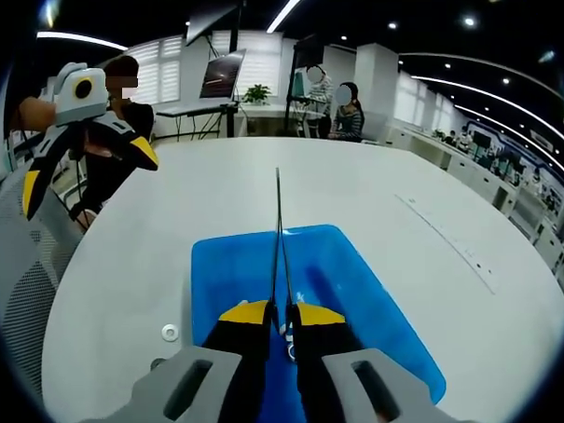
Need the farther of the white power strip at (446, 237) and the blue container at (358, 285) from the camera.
the white power strip

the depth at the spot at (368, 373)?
about 4.6 cm

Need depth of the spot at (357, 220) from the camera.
about 27.5 cm

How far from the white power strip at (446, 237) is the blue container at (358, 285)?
about 25.4 cm

